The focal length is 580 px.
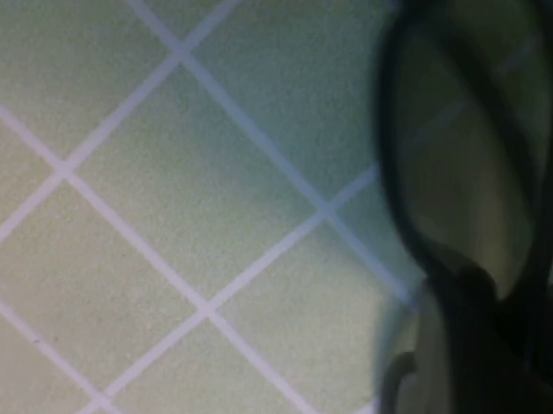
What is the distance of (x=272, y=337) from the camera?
6.38 inches

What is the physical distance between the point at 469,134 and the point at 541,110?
0.050ft

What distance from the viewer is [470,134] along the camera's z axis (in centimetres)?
13.0

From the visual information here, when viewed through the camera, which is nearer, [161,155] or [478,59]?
[478,59]

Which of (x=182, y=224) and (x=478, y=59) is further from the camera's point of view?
(x=182, y=224)

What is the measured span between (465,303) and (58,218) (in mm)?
109

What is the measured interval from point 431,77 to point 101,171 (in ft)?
0.28

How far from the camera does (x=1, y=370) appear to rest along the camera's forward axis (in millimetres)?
172

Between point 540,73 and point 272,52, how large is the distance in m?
0.06

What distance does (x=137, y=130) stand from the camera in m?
0.15

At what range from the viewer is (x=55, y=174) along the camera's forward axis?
154mm

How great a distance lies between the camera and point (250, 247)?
0.15m

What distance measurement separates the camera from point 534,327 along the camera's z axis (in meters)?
0.11

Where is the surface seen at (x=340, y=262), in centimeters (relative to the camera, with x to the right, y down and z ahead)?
(1.7, 1.5, 15.4)

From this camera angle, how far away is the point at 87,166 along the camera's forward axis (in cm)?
15.2

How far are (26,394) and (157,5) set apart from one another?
0.12 meters

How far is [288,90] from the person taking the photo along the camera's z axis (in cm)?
14.2

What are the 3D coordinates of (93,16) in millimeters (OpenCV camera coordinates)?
(-44, -46, 141)

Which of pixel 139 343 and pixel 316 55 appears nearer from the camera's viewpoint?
pixel 316 55

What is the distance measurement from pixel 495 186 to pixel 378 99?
1.29 inches

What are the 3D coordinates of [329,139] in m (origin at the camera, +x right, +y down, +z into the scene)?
(0.013, -0.016, 0.140)
